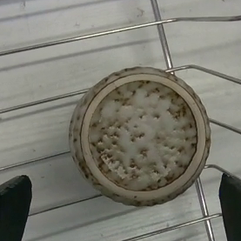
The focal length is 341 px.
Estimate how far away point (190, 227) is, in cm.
23.4
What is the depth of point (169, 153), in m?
0.159
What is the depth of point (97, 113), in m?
0.152
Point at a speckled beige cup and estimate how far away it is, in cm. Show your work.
Location: (140, 135)
Edges: (92, 185), (190, 87)
Span in pixels = sqrt((190 - 92)^2 + (185 - 87)^2) = 139 px
Real span: about 6.3 cm
Distance from the camera = focal length * real span / span in pixels = 341 * 6.3 / 139 = 15.5 cm
